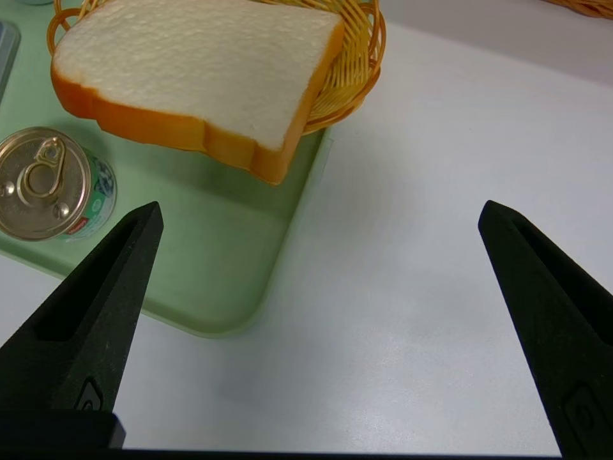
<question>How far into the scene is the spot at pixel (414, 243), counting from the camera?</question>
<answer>It's 25.4 centimetres away.</answer>
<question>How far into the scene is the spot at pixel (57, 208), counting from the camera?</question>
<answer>It's 22.7 centimetres away.</answer>
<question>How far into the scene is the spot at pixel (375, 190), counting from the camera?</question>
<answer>It's 25.8 centimetres away.</answer>
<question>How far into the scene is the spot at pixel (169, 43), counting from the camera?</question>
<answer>It's 20.3 centimetres away.</answer>
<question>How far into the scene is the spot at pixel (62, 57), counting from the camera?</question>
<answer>It's 19.2 centimetres away.</answer>
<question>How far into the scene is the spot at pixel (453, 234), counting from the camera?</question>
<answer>It's 25.3 centimetres away.</answer>
